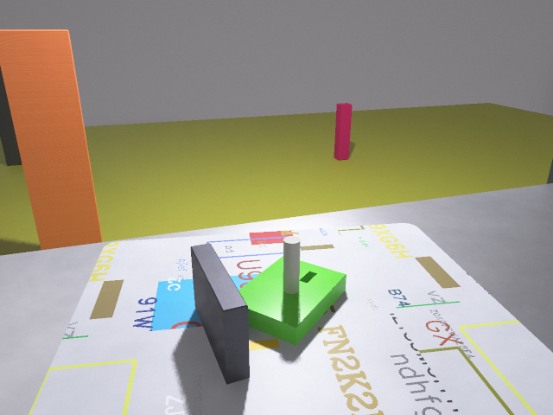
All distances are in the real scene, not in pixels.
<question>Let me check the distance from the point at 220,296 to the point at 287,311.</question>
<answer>4 inches</answer>
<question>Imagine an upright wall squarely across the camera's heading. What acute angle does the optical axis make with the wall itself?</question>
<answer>68°</answer>
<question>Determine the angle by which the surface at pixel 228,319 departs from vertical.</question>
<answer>0°</answer>
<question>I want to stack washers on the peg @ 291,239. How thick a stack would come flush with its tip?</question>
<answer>2 inches</answer>
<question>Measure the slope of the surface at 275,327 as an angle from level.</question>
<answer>90°</answer>
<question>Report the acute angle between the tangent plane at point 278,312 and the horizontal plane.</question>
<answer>0°</answer>
